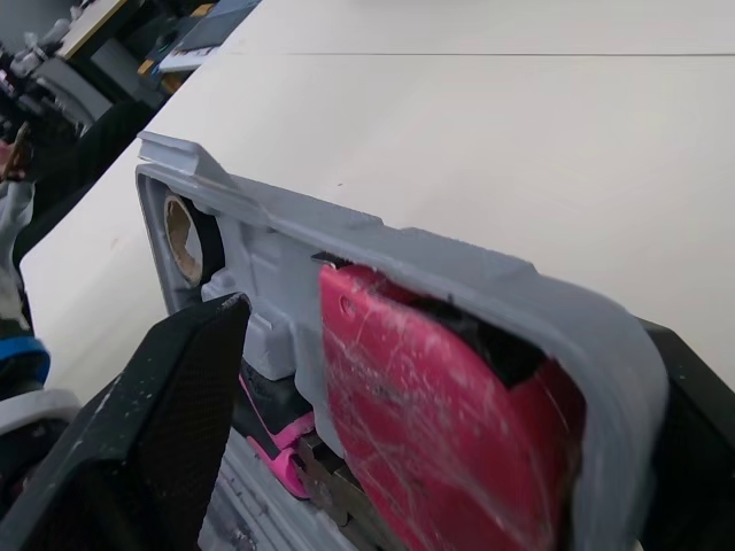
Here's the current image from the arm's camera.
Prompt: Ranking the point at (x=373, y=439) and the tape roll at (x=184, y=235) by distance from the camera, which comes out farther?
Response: the tape roll at (x=184, y=235)

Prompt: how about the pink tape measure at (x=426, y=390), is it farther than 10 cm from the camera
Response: no

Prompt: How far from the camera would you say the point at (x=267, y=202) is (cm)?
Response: 11.0 cm

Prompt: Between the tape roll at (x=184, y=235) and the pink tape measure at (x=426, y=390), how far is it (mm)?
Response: 115 mm

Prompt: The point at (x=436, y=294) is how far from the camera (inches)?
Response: 2.7 in

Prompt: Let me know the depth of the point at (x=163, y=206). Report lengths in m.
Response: 0.160 m

